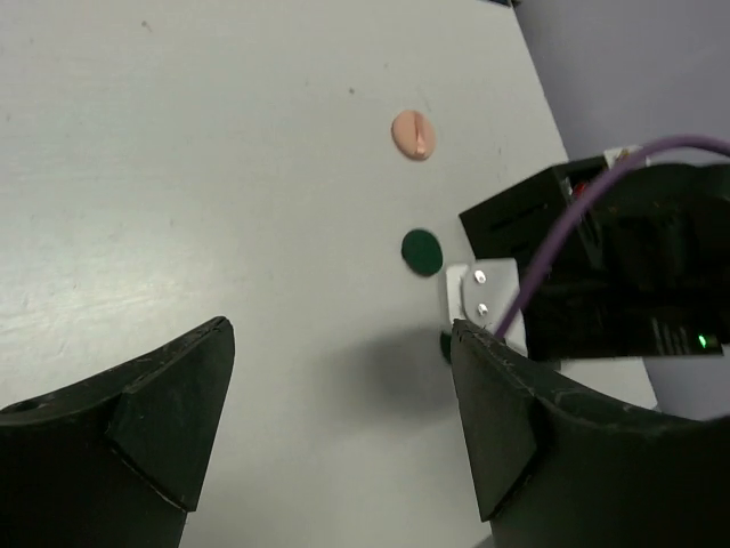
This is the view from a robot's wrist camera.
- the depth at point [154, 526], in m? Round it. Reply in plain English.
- Point [154, 526] appears at a camera distance of 0.09 metres.
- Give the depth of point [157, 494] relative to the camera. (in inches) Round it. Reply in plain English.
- From where the picture was taken, point [157, 494] is about 4 inches away.
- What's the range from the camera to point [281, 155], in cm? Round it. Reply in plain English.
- Point [281, 155] is at a depth of 42 centimetres.
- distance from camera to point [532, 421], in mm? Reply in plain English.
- From the lens, point [532, 421] is about 78 millimetres away.
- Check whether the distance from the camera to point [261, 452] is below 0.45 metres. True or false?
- true
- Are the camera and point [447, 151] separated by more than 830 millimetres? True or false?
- false
